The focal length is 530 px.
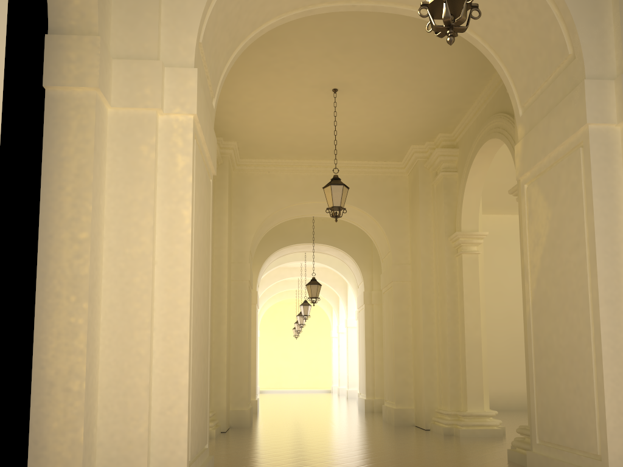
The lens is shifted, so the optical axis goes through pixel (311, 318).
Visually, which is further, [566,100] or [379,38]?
[379,38]

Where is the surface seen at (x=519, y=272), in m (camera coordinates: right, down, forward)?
(7.14, -1.59, 18.26)

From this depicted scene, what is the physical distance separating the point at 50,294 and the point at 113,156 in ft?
4.29

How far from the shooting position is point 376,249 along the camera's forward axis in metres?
17.9

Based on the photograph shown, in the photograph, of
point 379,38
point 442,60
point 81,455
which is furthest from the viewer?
point 442,60

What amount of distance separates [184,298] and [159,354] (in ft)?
1.69

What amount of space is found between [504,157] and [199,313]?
435 inches

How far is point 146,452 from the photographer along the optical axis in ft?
14.1

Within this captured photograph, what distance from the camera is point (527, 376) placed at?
278 inches

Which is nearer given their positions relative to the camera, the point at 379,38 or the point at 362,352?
the point at 379,38

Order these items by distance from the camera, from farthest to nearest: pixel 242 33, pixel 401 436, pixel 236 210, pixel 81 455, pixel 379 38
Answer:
pixel 236 210, pixel 401 436, pixel 379 38, pixel 242 33, pixel 81 455

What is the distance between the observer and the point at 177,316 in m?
4.51

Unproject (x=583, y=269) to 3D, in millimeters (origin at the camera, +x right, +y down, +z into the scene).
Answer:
(2545, -462, 4981)

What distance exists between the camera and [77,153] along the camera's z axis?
4.19m

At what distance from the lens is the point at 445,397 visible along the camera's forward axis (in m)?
11.6

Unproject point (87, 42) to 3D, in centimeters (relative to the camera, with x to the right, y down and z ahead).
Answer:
(-178, -220, 424)

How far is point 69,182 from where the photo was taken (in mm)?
4165

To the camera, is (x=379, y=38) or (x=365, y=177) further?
(x=365, y=177)

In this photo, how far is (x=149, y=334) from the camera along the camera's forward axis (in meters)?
4.38

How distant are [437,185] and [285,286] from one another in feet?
62.4

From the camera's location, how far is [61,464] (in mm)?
3951

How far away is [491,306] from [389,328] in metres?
5.93

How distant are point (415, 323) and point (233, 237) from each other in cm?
495
